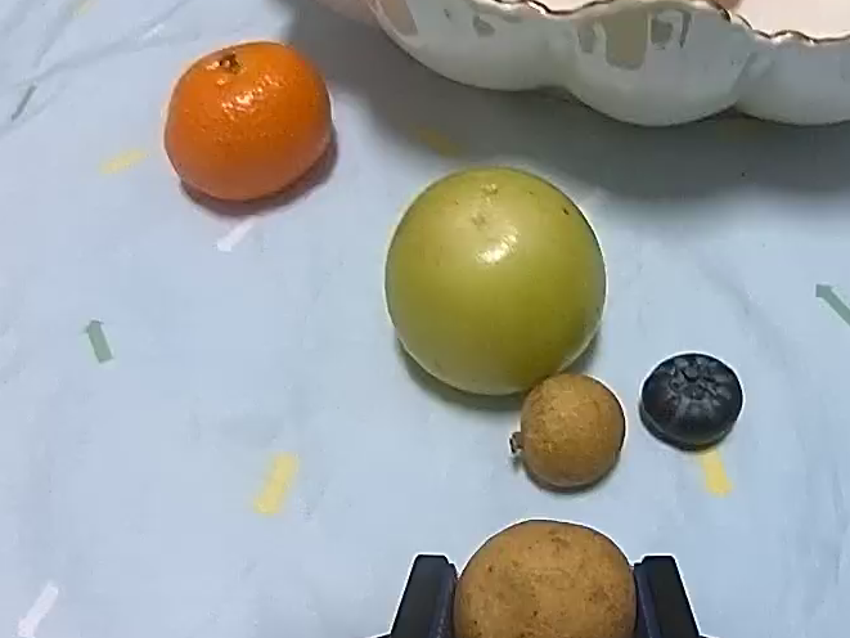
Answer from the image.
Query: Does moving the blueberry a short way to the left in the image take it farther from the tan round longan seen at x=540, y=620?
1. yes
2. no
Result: 2
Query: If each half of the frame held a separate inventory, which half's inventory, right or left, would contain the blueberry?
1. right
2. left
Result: 1
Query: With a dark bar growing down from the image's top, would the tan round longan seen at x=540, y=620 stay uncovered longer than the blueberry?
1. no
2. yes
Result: 2
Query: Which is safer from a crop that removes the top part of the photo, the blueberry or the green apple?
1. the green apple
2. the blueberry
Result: 2
